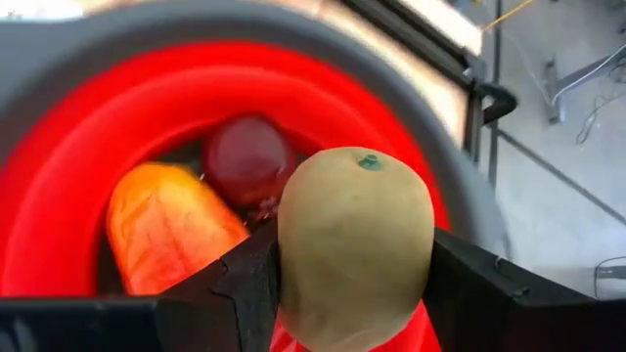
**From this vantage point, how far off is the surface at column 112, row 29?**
Looks like 10.5 cm.

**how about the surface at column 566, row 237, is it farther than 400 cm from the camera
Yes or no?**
no

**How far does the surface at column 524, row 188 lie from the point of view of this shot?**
Looks like 200.8 cm.

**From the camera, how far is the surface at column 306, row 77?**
Roughly 16.0 cm.

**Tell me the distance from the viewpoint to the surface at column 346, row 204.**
8.2 cm, roughly.

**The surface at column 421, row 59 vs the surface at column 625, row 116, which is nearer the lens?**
The surface at column 421, row 59 sits closer.

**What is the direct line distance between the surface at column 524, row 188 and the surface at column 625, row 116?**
I get 214.1 cm.

